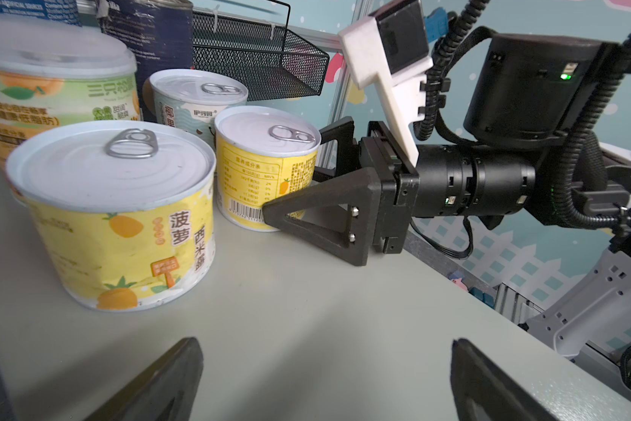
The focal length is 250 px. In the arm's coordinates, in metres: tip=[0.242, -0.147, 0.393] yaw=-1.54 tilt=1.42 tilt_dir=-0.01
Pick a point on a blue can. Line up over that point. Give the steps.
Blue can: at (149, 19)
Going straight down, the gripper lands at: (304, 399)
Offset right in the image ~ -0.157 m
Offset up in the image ~ 0.208 m
Image right, in the arm's axes = (cos(yaw), sin(yaw)) = (cos(-1.54), sin(-1.54)) = (0.031, -1.000)
Image up, in the arm's axes = (-sin(yaw), cos(yaw)) = (1.000, 0.031)
Move = offset right * image right + offset up * image up = -0.157 * (0.031, -1.000) + 0.208 * (1.000, 0.031) = (0.203, 0.163) m
Goal = tip + move = (0.242, -0.147) + (0.203, 0.163) = (0.445, 0.016) m
Length of the move = sqrt(0.203**2 + 0.163**2) = 0.260 m
Lined up already (within 0.02 m)? 0.260 >= 0.02, so no
